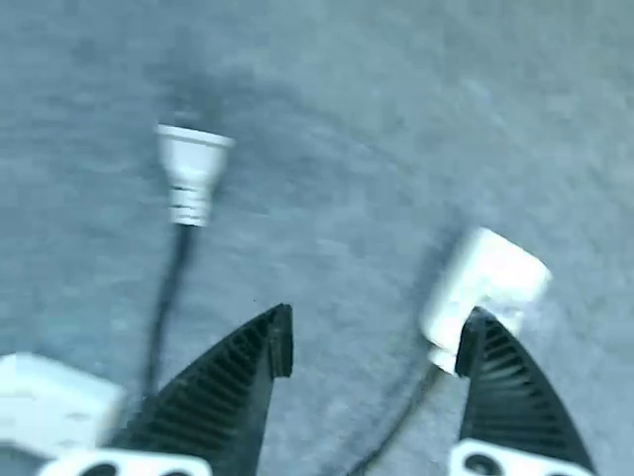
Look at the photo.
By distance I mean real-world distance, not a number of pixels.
point (97, 424) to point (106, 188) dist	9.4 centimeters.
measured distance point (468, 336) to point (600, 244)	11.1 centimeters.
point (118, 168) camera distance	18.3 centimeters.
estimated depth of point (468, 336)	11.6 centimeters.
